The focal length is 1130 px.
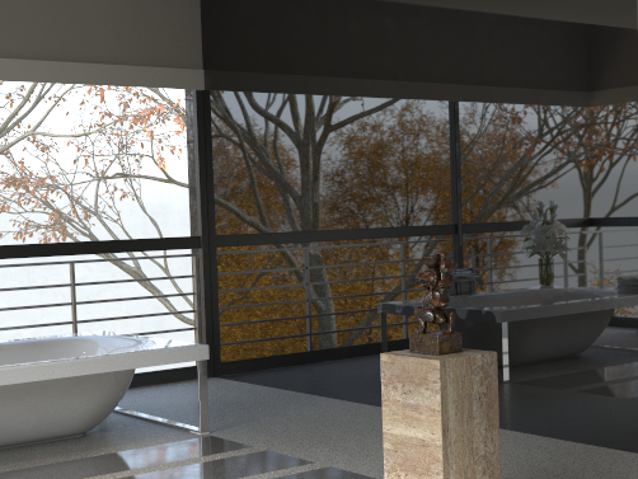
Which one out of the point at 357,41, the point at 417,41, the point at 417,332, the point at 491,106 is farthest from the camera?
the point at 357,41

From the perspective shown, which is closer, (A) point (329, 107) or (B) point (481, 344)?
(B) point (481, 344)

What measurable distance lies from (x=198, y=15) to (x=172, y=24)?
24 cm

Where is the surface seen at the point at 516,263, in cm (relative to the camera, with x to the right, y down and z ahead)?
(106, 13, 604)

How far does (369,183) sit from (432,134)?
25.7 inches

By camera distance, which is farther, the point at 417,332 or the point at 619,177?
the point at 619,177

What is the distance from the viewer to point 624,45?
5417 mm

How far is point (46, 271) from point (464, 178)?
14.5ft

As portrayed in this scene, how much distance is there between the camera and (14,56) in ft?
25.2

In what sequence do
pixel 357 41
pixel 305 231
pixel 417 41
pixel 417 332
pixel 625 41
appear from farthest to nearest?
pixel 305 231, pixel 357 41, pixel 417 41, pixel 625 41, pixel 417 332

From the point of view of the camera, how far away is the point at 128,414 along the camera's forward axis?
279 inches

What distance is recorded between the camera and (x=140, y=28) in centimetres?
824

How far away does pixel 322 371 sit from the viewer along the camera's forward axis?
750cm

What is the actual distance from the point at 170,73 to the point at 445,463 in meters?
5.09

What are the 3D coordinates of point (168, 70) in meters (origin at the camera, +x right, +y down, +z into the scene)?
(-1.11, -1.24, 8.36)

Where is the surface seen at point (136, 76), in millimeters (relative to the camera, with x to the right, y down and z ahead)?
(-1315, -1174, 8204)

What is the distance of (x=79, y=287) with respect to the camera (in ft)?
31.7

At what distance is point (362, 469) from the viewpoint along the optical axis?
5.35 m

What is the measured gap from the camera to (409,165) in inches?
264

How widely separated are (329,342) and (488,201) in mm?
1743

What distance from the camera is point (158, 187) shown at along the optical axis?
409 inches

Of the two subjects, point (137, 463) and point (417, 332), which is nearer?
point (417, 332)

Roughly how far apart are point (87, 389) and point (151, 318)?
4063mm
